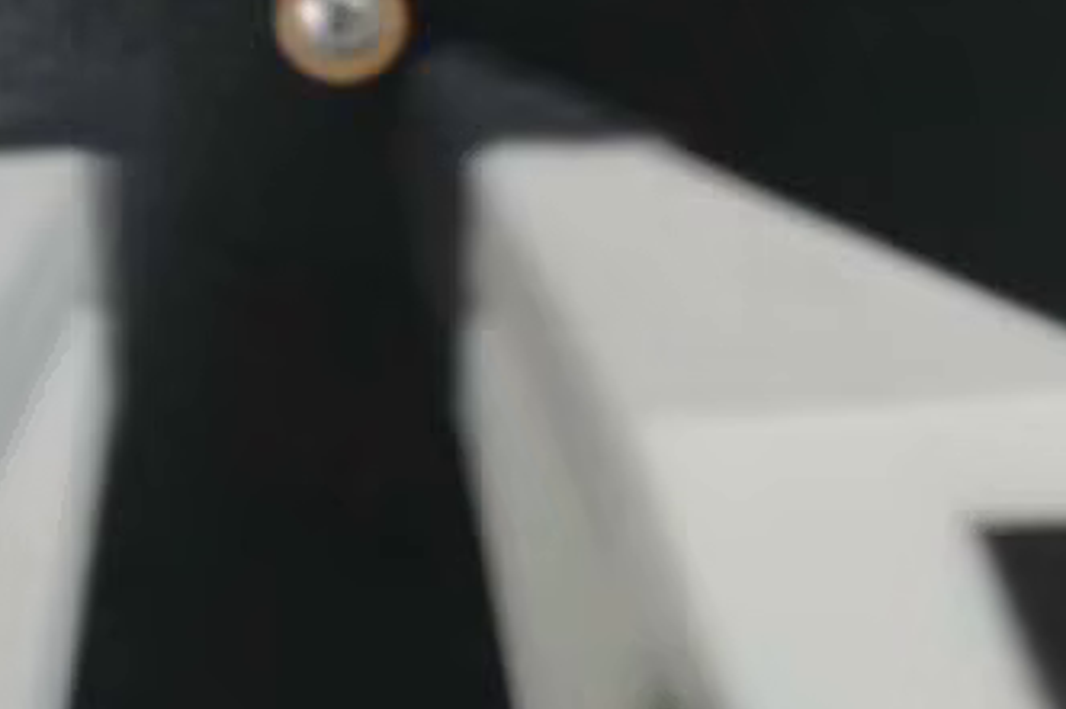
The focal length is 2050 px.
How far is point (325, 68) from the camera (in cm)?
23.2
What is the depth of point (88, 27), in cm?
28.0
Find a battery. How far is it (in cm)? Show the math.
Location: (341, 20)
Edges: (274, 22), (409, 22)
Size in the image = 409 - 274 = 135 px
True size: about 1.5 cm
Depth = focal length * true size / size in the image = 2050 * 1.5 / 135 = 22.8 cm
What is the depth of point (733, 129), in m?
0.275
